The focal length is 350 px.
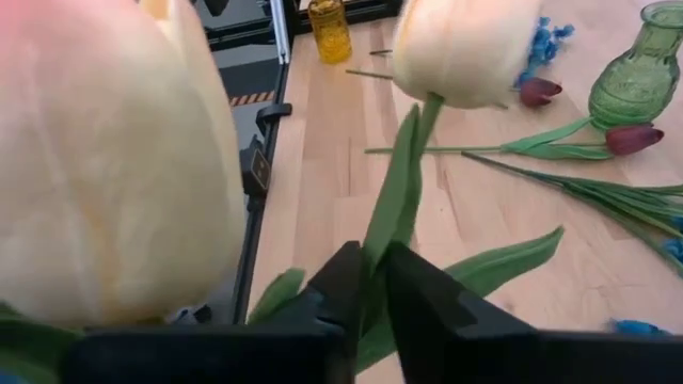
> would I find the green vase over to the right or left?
right
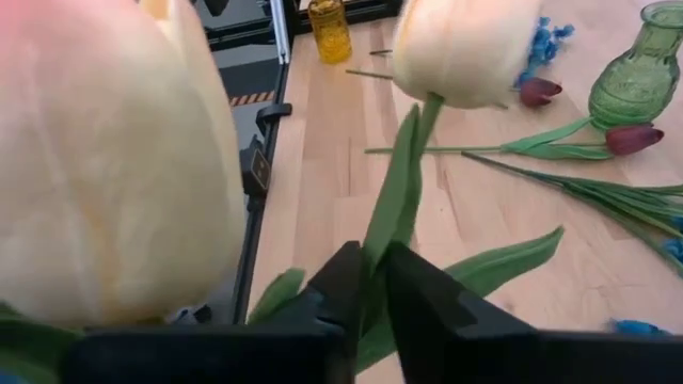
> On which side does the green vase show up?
right
